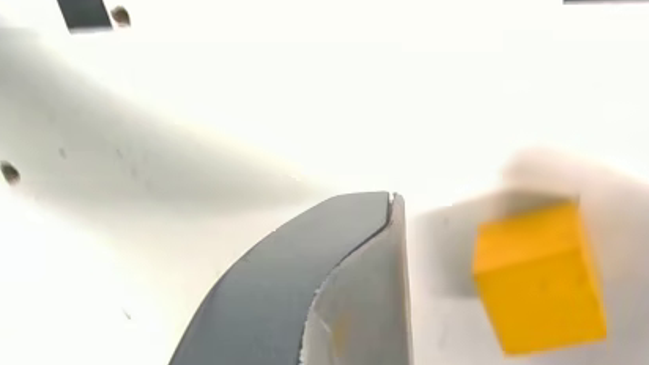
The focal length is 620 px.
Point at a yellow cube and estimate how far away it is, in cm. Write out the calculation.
Position in the image: (533, 268)
Endpoints: (520, 216), (554, 349)
Apparent size = sqrt((554 - 520)^2 + (349 - 216)^2) = 137 px
Actual size: about 5.3 cm
Distance from the camera = focal length * actual size / apparent size = 620 * 5.3 / 137 = 24.0 cm
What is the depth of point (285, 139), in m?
0.250
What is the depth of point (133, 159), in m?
0.268
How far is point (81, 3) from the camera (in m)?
0.235
